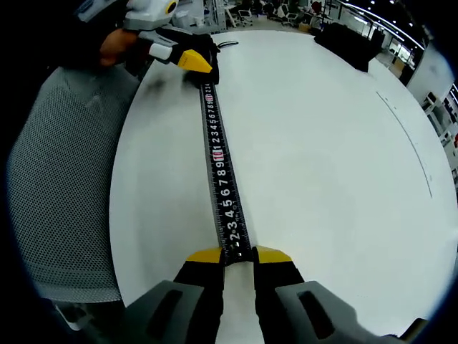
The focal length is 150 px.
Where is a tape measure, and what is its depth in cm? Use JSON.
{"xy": [227, 213], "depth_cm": 12.6}
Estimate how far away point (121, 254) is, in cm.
12.5
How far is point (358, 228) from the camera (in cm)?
12.1
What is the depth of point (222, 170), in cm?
14.1
